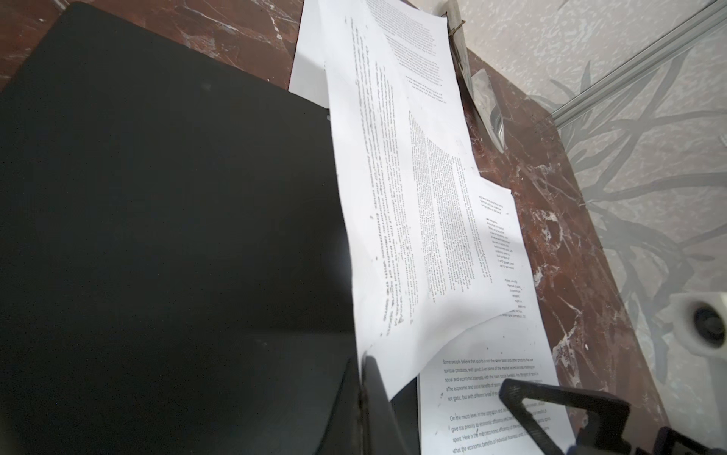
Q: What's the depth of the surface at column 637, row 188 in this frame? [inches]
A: 20.8 in from the camera.
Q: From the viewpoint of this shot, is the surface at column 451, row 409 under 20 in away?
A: Yes
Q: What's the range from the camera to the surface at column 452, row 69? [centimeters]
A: It's about 43.5 cm away.
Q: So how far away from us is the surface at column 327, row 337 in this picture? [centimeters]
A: The depth is 18.1 cm.
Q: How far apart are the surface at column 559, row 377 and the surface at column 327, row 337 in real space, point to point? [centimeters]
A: The distance is about 29.8 cm.
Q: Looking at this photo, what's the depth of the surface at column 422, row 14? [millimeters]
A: Roughly 457 mm.
